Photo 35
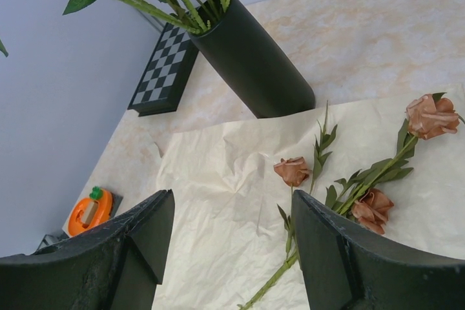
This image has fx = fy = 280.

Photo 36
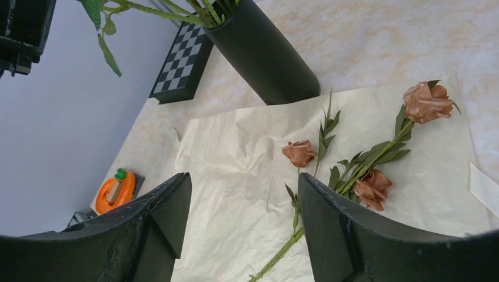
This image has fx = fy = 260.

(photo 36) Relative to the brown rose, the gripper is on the left.
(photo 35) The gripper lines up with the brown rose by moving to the right.
